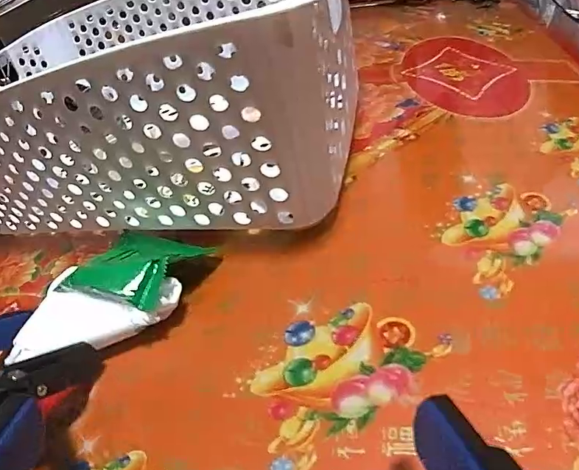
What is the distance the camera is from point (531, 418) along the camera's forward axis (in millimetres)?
145

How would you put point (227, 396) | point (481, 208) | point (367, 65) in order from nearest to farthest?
point (227, 396)
point (481, 208)
point (367, 65)

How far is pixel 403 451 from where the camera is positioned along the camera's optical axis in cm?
14.8

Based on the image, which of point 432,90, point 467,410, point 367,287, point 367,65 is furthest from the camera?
point 367,65

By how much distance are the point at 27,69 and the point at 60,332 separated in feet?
0.93

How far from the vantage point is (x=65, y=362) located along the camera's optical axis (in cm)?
17.7

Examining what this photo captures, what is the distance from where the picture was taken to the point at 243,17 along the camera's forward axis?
145mm

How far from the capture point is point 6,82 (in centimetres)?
32.3

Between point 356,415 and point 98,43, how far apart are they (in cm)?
38.7

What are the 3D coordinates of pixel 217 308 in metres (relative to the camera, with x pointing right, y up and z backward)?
(-0.035, -0.036, -0.217)

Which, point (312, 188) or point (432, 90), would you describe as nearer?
point (312, 188)

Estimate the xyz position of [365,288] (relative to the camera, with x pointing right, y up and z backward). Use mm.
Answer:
(36, -25, -209)

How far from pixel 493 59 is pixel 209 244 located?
312 mm

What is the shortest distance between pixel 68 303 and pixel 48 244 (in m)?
0.11

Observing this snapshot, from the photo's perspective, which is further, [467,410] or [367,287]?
[367,287]

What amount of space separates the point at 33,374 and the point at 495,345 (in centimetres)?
19.3

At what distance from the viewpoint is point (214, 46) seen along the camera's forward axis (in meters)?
0.16

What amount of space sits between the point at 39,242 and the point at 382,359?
10.06 inches

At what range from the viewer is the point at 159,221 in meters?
0.24

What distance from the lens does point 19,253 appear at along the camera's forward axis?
0.29m

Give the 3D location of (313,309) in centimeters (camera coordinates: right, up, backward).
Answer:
(1.1, -3.4, -20.6)

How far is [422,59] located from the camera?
1.266 feet

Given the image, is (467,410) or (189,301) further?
(189,301)
